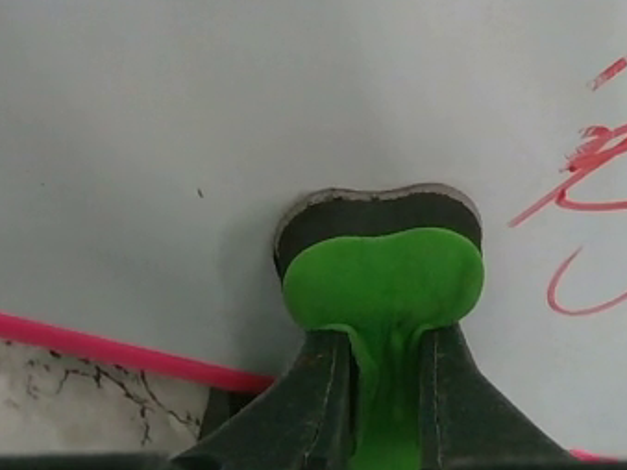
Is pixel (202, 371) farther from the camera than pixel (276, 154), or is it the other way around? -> Looks like pixel (202, 371).
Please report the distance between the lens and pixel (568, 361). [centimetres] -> About 16.4 cm from the camera.
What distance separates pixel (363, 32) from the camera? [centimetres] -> Depth: 11.5 cm.
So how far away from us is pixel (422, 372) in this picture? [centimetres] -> It's roughly 11.4 cm from the lens.
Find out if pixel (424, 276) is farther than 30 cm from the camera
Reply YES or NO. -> NO.
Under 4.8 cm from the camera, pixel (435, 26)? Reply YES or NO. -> NO.
